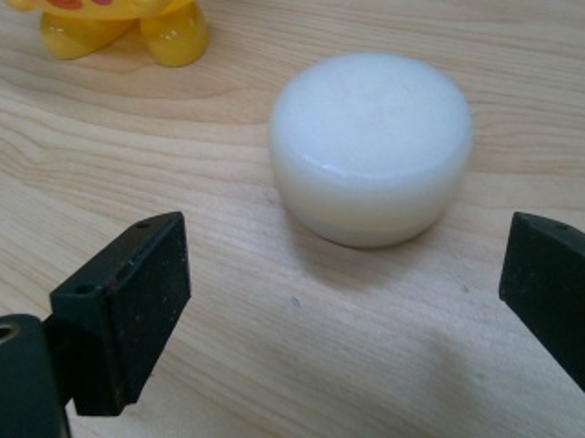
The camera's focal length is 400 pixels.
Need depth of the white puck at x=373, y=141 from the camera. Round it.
Around 0.12 m.

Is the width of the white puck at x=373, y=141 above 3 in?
No.

